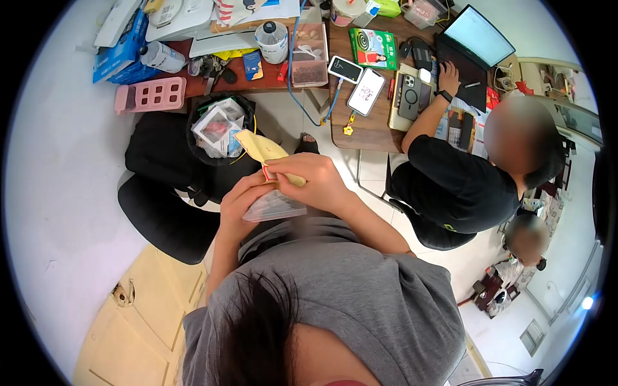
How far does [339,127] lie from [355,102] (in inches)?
3.90

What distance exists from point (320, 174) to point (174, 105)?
66.4 cm

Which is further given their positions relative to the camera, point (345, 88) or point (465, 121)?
point (465, 121)

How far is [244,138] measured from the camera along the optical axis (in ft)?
1.020

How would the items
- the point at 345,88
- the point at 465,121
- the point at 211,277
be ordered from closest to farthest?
the point at 211,277 < the point at 345,88 < the point at 465,121

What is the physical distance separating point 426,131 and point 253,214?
0.614 meters

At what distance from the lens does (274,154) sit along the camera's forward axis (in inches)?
13.94

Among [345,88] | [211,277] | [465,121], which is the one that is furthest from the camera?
[465,121]

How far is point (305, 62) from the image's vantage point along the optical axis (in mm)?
540

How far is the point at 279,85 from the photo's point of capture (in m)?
0.574

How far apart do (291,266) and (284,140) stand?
3.798 feet

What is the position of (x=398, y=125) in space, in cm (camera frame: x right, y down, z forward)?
(32.0, -25.5, 59.2)

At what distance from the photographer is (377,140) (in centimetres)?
61.8

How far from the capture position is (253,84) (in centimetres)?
56.0

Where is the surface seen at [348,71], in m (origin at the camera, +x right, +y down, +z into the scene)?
(0.131, -0.391, 0.500)

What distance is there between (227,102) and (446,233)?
1090 mm

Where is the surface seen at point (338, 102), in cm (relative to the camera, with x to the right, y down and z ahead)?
(10.4, -30.1, 55.7)

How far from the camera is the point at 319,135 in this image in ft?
4.843

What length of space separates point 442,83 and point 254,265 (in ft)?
2.622

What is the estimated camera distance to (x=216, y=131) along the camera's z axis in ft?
1.902

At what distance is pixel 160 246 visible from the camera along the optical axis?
562mm

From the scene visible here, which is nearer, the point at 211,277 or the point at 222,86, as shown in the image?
the point at 211,277

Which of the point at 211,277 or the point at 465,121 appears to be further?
the point at 465,121
